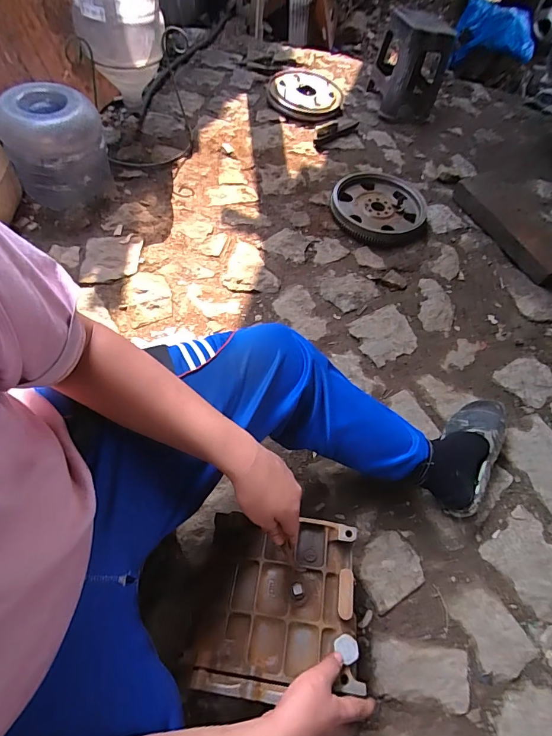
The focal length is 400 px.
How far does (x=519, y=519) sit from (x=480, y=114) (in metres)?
1.707

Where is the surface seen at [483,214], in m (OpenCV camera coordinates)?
(0.678, -0.502, 1.300)

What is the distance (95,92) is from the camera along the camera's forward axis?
1452 millimetres

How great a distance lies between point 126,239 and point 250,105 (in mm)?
857

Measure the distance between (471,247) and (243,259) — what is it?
741mm

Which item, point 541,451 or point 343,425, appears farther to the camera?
point 541,451

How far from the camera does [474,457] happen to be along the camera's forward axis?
0.826 meters

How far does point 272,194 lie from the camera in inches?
52.92

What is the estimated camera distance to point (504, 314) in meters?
1.162

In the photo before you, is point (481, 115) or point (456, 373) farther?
point (481, 115)

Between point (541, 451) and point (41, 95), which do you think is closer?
point (541, 451)

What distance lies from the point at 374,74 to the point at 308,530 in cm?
185.6

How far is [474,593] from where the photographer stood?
0.794 metres

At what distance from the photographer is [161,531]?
49.6 centimetres

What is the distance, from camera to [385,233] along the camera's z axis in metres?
1.245

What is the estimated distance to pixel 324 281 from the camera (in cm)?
116.5

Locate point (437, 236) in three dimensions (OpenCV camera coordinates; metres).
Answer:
(0.531, -0.430, 1.304)

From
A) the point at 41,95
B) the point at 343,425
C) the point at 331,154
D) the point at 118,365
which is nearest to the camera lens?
the point at 118,365

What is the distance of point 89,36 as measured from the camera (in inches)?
40.69

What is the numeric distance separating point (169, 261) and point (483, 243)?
1004mm

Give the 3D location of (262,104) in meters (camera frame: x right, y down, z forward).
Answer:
(-0.056, -1.054, 1.588)

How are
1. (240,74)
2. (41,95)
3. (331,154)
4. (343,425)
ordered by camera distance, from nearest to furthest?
(343,425) → (41,95) → (331,154) → (240,74)

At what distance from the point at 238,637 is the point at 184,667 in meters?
0.089
